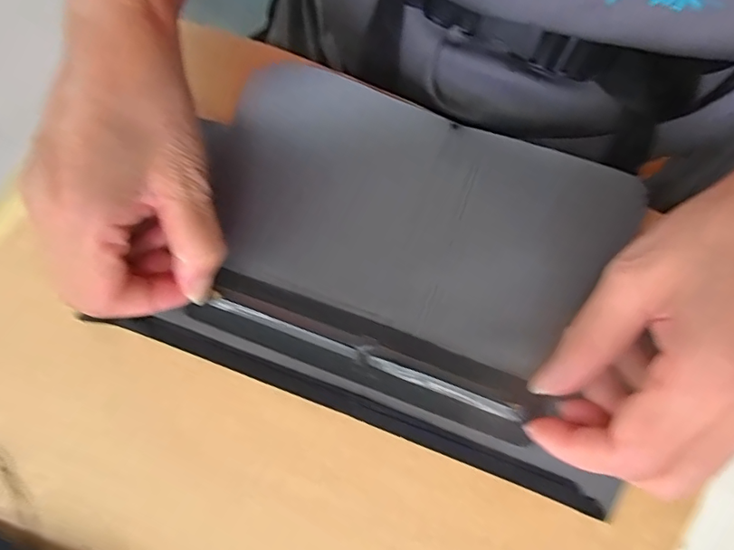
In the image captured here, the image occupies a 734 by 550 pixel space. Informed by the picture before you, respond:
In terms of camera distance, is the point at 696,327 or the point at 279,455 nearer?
the point at 696,327

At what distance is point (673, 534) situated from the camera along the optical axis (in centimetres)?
20.4

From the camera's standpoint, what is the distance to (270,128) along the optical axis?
275 millimetres

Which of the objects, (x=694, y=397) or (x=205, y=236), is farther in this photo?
(x=205, y=236)

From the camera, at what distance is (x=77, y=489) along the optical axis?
0.776 feet

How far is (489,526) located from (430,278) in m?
0.11

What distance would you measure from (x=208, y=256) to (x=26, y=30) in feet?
1.16

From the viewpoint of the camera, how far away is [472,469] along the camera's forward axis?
22.0 centimetres

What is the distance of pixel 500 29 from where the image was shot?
271mm

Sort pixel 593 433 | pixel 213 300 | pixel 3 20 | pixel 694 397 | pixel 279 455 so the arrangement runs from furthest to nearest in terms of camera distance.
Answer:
pixel 3 20 > pixel 213 300 > pixel 279 455 > pixel 593 433 > pixel 694 397

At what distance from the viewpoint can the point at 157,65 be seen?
218 millimetres

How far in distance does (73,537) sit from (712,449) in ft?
0.86

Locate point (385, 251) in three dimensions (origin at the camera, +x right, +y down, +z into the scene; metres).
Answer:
(0.010, -0.012, 0.260)

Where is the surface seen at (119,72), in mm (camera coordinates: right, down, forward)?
(-99, -81, 212)

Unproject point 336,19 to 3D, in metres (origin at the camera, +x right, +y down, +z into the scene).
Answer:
(-0.021, -0.183, 0.372)

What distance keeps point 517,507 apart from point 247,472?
120 mm

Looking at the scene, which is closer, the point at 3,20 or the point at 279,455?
the point at 279,455

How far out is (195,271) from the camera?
0.24m

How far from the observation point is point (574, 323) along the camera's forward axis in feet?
0.68

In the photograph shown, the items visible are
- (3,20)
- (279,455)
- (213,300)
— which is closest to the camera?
(279,455)

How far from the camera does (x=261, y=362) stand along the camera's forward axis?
24.9 cm

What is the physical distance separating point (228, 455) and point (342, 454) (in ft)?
0.17

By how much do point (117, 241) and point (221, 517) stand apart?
0.416ft
